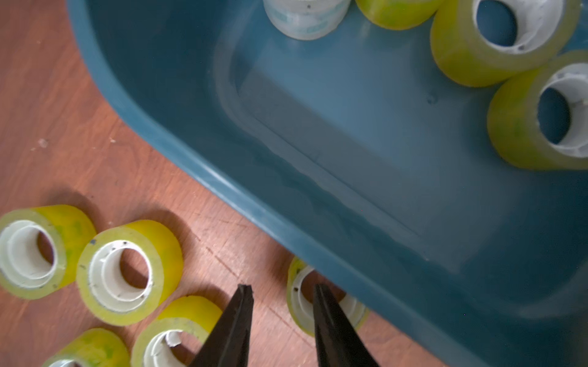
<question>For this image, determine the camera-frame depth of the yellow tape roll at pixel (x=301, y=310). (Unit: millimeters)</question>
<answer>The depth is 109 mm.</answer>
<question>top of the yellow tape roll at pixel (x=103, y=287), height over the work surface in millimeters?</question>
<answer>It reaches 16 mm.</answer>
